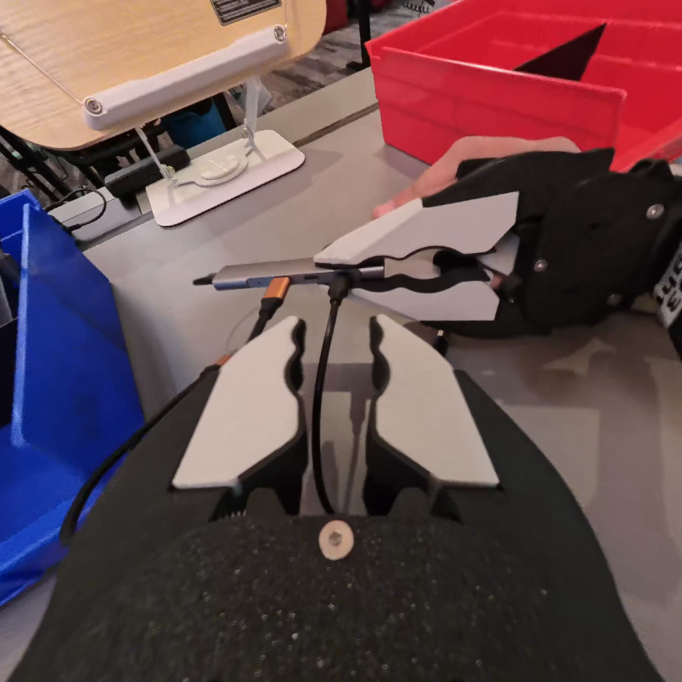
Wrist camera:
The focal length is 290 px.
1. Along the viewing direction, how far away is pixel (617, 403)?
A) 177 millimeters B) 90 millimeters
A
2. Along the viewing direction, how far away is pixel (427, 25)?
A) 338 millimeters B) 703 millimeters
A
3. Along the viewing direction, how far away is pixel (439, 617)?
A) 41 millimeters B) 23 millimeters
A
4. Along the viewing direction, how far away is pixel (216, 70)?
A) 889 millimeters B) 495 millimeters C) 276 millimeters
C
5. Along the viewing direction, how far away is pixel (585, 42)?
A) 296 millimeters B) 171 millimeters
A
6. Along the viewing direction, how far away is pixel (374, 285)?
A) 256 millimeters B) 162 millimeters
B
